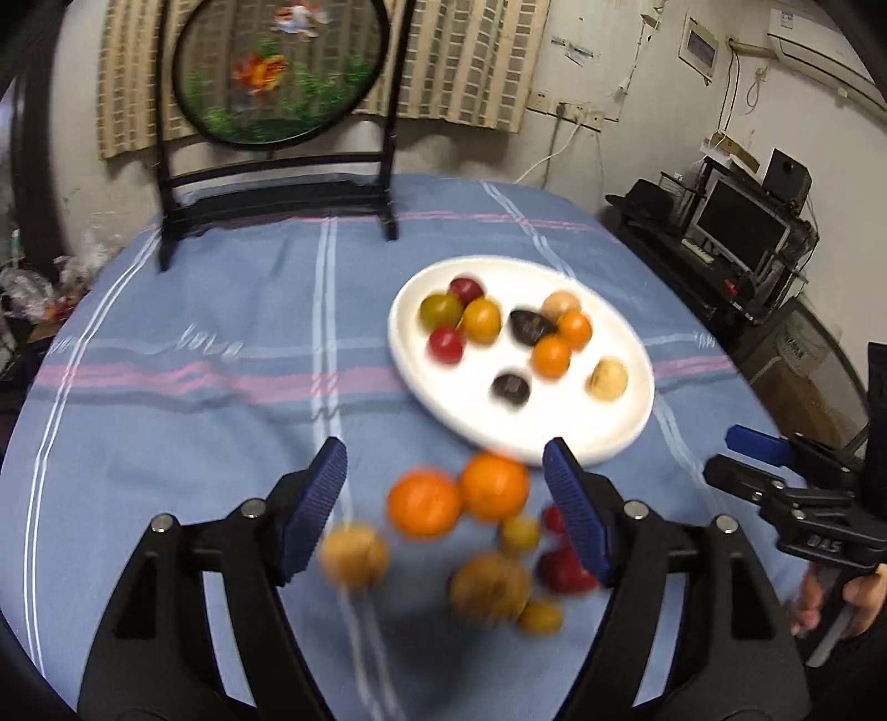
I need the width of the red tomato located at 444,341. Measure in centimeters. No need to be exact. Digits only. 3
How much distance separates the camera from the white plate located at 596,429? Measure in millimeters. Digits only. 267
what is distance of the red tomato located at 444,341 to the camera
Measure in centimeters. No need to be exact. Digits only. 28
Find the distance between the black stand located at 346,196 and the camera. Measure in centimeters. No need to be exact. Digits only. 46
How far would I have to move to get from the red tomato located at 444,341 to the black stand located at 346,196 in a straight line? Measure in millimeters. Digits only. 322
